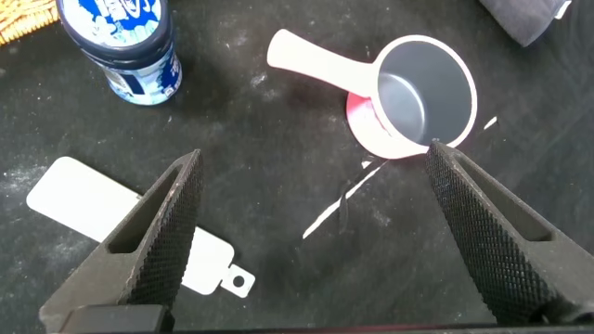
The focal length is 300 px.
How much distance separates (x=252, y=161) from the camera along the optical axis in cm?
22.9

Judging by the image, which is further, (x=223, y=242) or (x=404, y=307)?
(x=404, y=307)

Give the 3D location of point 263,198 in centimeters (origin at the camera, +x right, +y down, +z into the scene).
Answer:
(-2.1, 2.4, 22.7)

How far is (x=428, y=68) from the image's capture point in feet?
0.795

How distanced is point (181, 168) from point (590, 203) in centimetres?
42.5

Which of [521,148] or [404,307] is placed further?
[521,148]

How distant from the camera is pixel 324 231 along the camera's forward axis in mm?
236

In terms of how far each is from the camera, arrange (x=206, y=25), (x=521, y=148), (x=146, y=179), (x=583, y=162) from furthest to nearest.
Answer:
(x=583, y=162) → (x=521, y=148) → (x=206, y=25) → (x=146, y=179)

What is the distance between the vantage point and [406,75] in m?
0.261

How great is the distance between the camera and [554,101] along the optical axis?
1.075 feet

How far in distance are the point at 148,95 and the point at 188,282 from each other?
0.126 m

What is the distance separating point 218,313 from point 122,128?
0.474 feet

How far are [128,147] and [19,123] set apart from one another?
6.5 cm

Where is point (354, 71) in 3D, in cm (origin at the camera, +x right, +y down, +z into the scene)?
(4.2, -6.3, 19.9)

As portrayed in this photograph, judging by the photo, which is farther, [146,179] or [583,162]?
[583,162]

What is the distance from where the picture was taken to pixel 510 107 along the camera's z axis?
0.309 meters

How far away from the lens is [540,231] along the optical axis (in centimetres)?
7.7

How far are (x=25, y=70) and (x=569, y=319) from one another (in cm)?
28.4

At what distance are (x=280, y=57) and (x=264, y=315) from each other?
177 millimetres

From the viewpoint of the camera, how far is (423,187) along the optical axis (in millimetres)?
266

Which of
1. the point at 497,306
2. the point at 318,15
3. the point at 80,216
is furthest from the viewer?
the point at 318,15

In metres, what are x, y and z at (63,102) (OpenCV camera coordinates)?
(-0.152, -0.042, 0.198)

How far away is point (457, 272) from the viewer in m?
0.264
